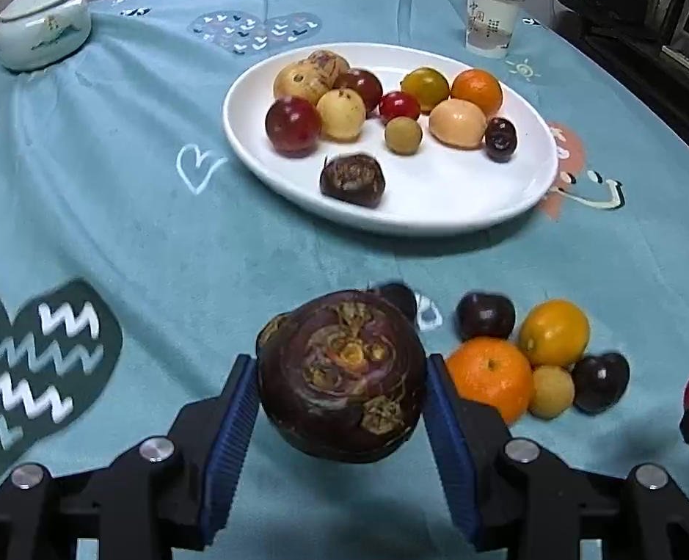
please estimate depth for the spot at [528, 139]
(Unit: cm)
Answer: 33.5 centimeters
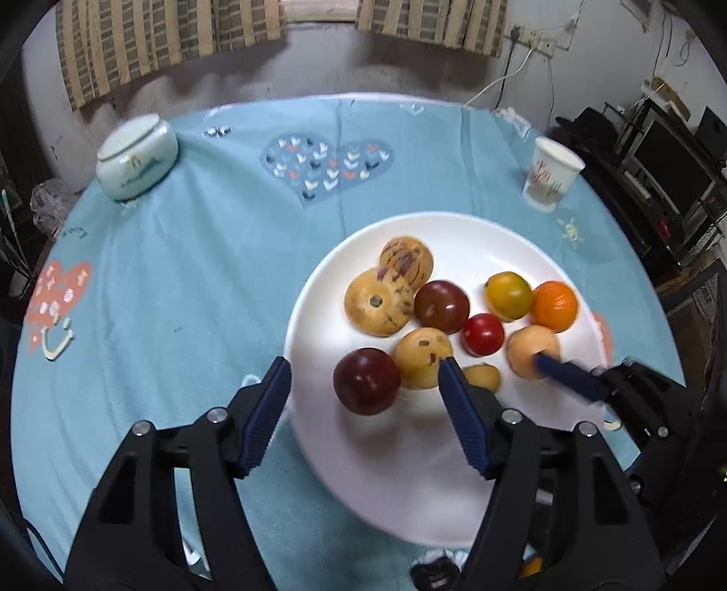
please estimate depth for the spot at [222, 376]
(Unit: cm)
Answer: 17.8 centimeters
